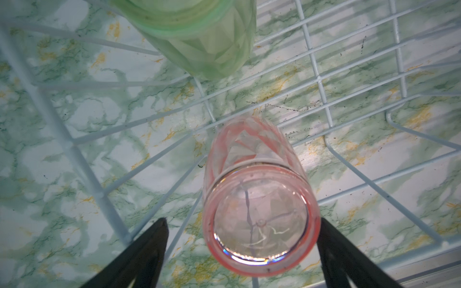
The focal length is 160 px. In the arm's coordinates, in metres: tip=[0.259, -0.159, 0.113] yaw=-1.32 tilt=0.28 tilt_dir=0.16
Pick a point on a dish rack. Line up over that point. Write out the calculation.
Dish rack: pixel (127, 235)
Going straight down, the gripper lands at: (239, 226)
Error right in the picture ≈ -0.058 m
Error up in the picture ≈ 0.003 m
Picture right, in the arm's axes = (cos(yaw), sin(yaw)) = (cos(-1.32), sin(-1.32)) = (0.248, -0.969)
Picture up, in the arm's axes = (-sin(yaw), cos(yaw)) = (0.969, 0.248)
Move = error right * picture right + error up * picture up = -0.058 * (0.248, -0.969) + 0.003 * (0.969, 0.248) = (-0.011, 0.057) m
New position = tip + move = (0.259, -0.159) + (-0.011, 0.057) = (0.248, -0.102) m
Length of the move = sqrt((-0.011)^2 + 0.057^2) = 0.058 m
Lined up before moving (within 0.02 m)? 0.058 >= 0.02, so no
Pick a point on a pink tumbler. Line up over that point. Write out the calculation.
Pink tumbler: pixel (272, 233)
Going straight down, the gripper lands at: (239, 226)
Error right in the picture ≈ 0.018 m
Error up in the picture ≈ 0.002 m
Picture right, in the arm's axes = (cos(yaw), sin(yaw)) = (cos(-1.32), sin(-1.32)) = (0.248, -0.969)
Picture up, in the arm's axes = (-sin(yaw), cos(yaw)) = (0.969, 0.248)
Move = error right * picture right + error up * picture up = 0.018 * (0.248, -0.969) + 0.002 * (0.969, 0.248) = (0.006, -0.017) m
New position = tip + move = (0.259, -0.159) + (0.006, -0.017) = (0.265, -0.176) m
Length of the move = sqrt(0.006^2 + (-0.017)^2) = 0.018 m
Lined up before moving (within 0.02 m)? 0.018 < 0.02, so yes
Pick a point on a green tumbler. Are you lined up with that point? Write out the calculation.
Green tumbler: pixel (202, 32)
Going straight down, the gripper lands at: (239, 226)
Error right in the picture ≈ -0.015 m
Error up in the picture ≈ 0.095 m
Picture right, in the arm's axes = (cos(yaw), sin(yaw)) = (cos(-1.32), sin(-1.32)) = (0.248, -0.969)
Picture up, in the arm's axes = (-sin(yaw), cos(yaw)) = (0.969, 0.248)
Move = error right * picture right + error up * picture up = -0.015 * (0.248, -0.969) + 0.095 * (0.969, 0.248) = (0.088, 0.038) m
New position = tip + move = (0.259, -0.159) + (0.088, 0.038) = (0.347, -0.121) m
Length of the move = sqrt(0.088^2 + 0.038^2) = 0.096 m
Lined up (within 0.02 m)? 0.096 >= 0.02, so no
